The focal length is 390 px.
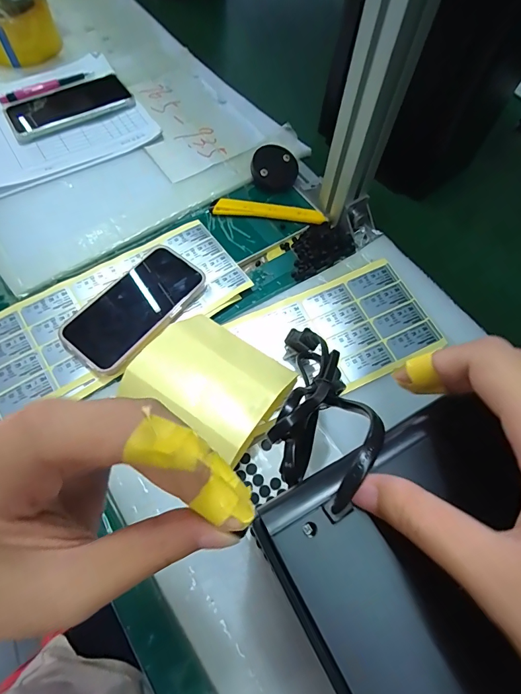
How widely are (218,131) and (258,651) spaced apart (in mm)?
574

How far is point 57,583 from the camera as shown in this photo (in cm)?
12.4

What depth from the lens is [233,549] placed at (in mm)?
322

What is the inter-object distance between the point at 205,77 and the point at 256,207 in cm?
26.3

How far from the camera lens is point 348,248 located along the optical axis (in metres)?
0.45

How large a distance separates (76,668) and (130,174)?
56.2 cm

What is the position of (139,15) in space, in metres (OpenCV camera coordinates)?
(-0.184, -0.504, 0.593)

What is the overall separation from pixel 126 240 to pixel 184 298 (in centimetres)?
10.8

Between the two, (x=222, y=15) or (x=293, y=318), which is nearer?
(x=293, y=318)

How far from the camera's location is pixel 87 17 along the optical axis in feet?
2.09

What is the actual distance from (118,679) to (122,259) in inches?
16.87

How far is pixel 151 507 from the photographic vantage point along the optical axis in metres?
0.34

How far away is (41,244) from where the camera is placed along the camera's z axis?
17.22 inches

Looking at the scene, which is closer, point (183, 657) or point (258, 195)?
point (183, 657)

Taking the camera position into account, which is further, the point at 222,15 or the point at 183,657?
the point at 222,15

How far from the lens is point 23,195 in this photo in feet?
1.54

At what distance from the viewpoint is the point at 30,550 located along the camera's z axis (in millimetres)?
124

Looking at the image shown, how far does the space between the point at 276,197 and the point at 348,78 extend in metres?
0.17

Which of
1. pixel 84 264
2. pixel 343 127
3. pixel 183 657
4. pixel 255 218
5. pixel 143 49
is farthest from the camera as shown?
pixel 143 49

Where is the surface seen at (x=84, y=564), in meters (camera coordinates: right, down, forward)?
(-0.057, 0.070, 0.126)

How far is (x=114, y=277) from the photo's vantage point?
431 mm

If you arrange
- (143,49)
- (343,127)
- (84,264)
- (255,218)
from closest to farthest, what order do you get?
1. (343,127)
2. (84,264)
3. (255,218)
4. (143,49)

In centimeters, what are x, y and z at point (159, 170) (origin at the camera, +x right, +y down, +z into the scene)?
(-12.9, -22.6, 49.7)
